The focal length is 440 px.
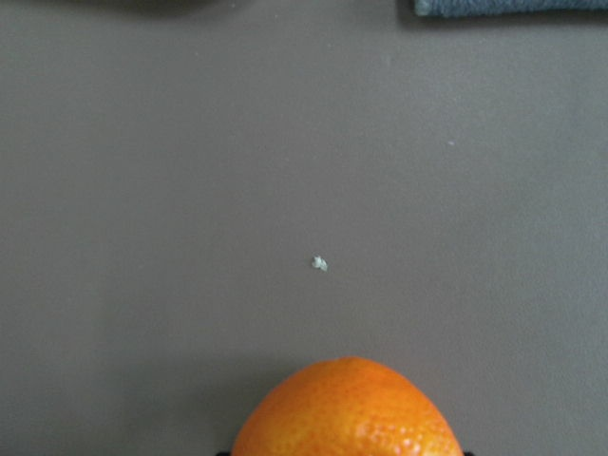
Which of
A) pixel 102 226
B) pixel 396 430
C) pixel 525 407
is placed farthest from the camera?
pixel 102 226

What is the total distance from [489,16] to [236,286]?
0.509ft

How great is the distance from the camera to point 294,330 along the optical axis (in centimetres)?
17.0

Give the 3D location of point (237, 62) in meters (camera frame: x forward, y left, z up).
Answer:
(0.190, 0.029, 0.071)

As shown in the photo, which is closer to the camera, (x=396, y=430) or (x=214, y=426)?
(x=396, y=430)

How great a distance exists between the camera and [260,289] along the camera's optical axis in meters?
0.174

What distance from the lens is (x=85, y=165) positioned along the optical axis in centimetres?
18.6

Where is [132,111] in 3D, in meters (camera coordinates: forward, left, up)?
(0.189, 0.074, 0.049)

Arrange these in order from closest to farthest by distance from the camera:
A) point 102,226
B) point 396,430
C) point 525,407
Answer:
point 396,430
point 525,407
point 102,226

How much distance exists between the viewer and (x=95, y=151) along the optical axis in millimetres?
187

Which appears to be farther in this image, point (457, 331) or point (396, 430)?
point (457, 331)

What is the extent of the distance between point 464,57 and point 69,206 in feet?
0.579

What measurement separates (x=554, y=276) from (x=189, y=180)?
14.9 cm

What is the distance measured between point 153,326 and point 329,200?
0.086 meters

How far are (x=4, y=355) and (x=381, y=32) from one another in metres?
0.204

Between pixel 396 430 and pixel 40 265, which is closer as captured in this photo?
pixel 396 430

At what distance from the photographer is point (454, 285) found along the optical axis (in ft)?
0.557

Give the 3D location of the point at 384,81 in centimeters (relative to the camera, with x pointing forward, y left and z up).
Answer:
(18.5, -3.3, 6.1)

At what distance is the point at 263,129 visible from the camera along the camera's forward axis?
0.184 m

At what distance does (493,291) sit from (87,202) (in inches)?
6.59

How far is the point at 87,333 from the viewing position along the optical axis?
0.175 meters

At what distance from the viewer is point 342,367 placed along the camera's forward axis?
133mm

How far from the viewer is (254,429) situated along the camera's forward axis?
126 millimetres
